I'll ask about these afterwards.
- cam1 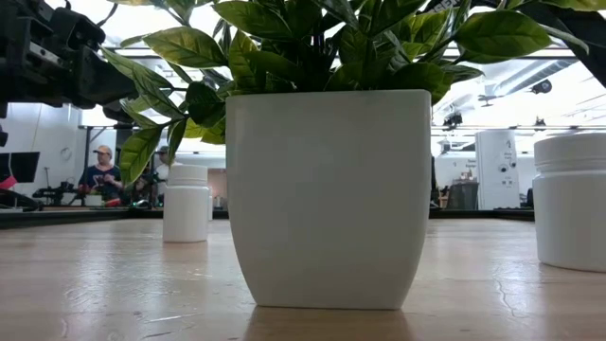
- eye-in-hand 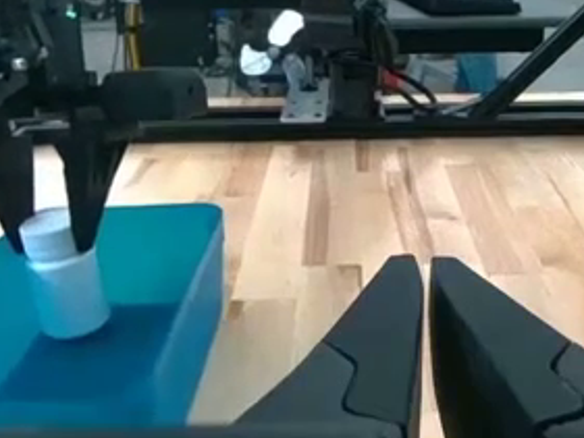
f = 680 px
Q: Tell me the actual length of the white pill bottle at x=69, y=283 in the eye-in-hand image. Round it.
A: 8 cm
